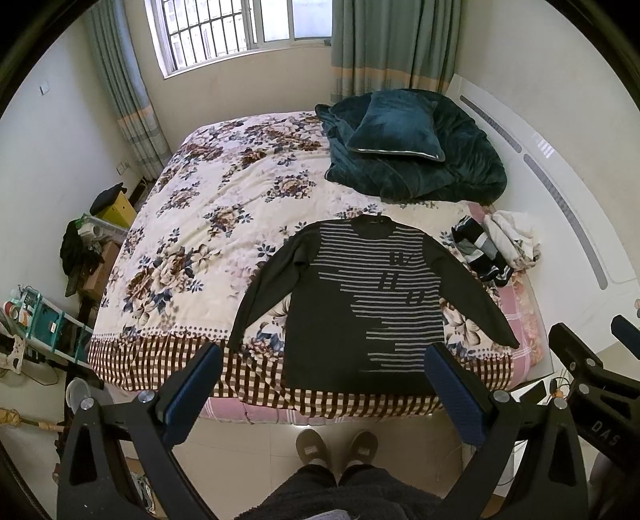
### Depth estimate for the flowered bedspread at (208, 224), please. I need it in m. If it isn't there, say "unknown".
0.891

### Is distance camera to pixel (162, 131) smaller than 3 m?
yes

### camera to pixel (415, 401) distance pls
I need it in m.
0.577

